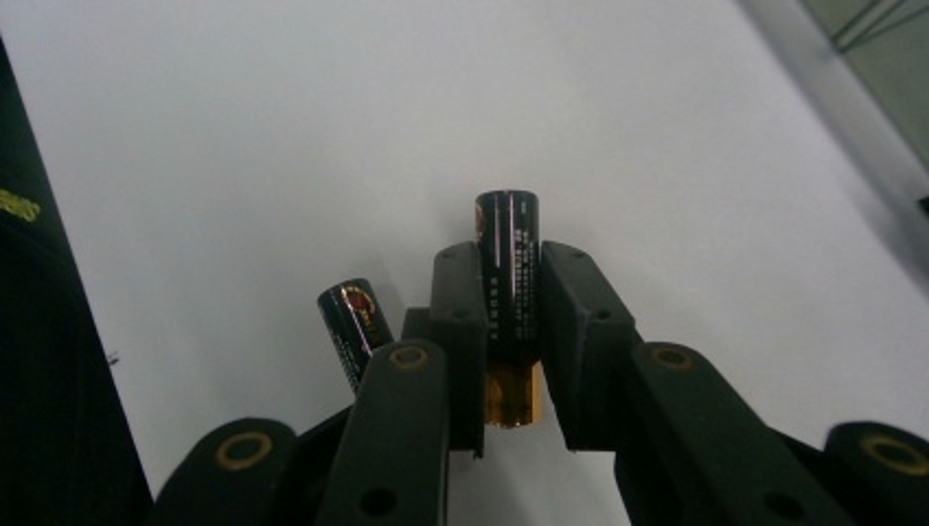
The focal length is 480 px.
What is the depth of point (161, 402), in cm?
12.9
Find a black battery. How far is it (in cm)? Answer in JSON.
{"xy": [507, 272], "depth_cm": 9.7}
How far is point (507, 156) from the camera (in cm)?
13.5
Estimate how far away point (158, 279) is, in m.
0.135
